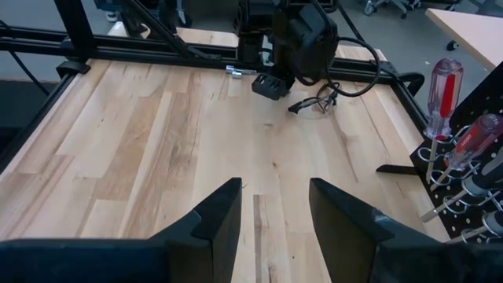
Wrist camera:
> Current distance from fingertips to the peg board near (482, 102) in meters? Number only.
0.371
> To point the jaws dead-on at the red-handled screwdriver near (448, 70), how much should they move horizontally and vertically in the tool frame in meters?
right 0.204 and up 0.033
> What depth does the camera see the red-handled screwdriver near (448, 70) at in meters? Number only.
0.277
